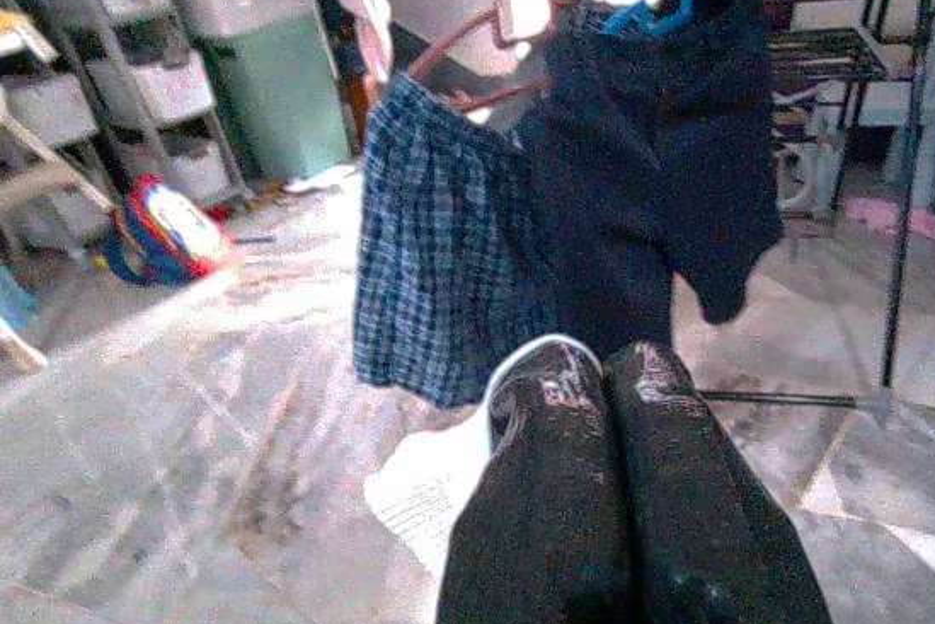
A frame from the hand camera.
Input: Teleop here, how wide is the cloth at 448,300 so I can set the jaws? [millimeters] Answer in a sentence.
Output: For the cloth at 448,300, the width is 158 millimeters.
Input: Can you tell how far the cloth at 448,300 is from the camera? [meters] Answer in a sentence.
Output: From where the picture was taken, the cloth at 448,300 is about 0.640 meters away.
